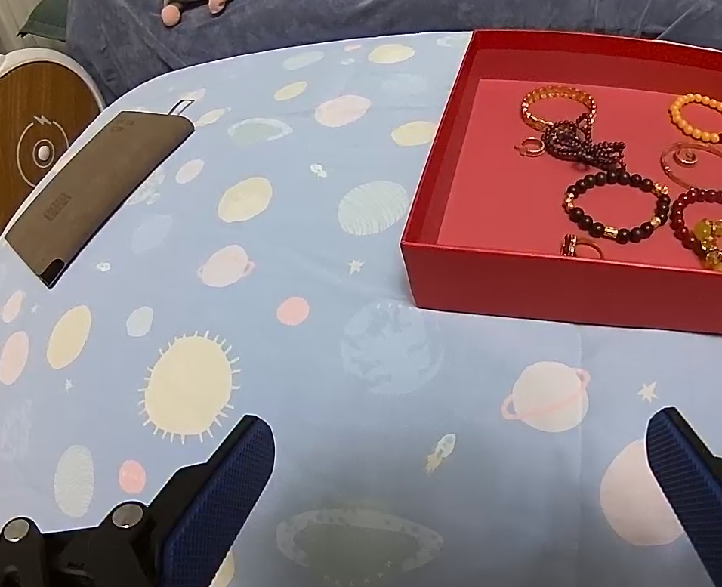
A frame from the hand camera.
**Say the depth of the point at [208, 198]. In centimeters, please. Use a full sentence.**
The estimated depth of the point at [208, 198] from the camera is 34.8 centimeters.

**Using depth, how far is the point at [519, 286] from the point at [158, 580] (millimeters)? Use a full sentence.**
distance from the point at [519, 286] to the point at [158, 580] is roughly 180 millimeters

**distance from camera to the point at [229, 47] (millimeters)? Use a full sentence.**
Looking through the camera, the point at [229, 47] is about 902 millimeters away.

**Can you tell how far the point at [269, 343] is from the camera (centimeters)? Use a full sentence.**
The z-distance from the camera to the point at [269, 343] is 25.4 centimeters.

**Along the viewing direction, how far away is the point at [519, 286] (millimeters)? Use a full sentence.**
In camera coordinates, the point at [519, 286] has a depth of 198 millimeters.

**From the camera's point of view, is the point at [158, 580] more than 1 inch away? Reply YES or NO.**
YES.

